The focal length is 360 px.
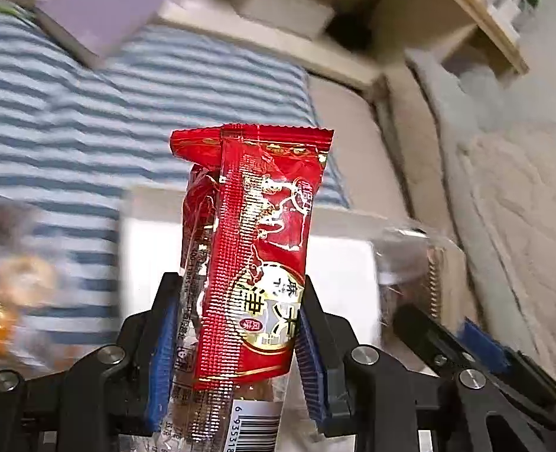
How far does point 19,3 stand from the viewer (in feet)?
0.87

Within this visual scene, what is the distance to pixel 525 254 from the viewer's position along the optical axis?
1.549 feet

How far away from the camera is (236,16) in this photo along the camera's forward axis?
1.618ft

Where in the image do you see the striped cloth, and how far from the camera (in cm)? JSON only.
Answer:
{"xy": [28, 99], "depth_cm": 24.4}

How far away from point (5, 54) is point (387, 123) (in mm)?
584

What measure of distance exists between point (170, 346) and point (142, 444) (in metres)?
0.04

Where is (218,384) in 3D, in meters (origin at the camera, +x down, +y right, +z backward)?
(0.045, -0.015, -0.096)

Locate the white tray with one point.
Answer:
[341, 252]

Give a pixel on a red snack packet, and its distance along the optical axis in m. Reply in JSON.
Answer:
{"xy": [255, 247], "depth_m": 0.102}

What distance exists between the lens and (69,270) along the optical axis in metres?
0.22

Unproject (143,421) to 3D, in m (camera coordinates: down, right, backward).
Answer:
(0.041, -0.026, -0.064)

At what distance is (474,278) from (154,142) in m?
0.46

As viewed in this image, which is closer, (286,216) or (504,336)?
(286,216)

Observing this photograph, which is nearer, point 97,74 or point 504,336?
point 97,74

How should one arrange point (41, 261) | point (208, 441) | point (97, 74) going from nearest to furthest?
point (208, 441)
point (41, 261)
point (97, 74)

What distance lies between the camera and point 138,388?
70 mm

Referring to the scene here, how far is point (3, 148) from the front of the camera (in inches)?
8.58

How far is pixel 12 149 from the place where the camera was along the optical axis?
22.3 cm

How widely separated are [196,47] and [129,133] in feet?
0.54

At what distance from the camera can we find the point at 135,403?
0.219 feet
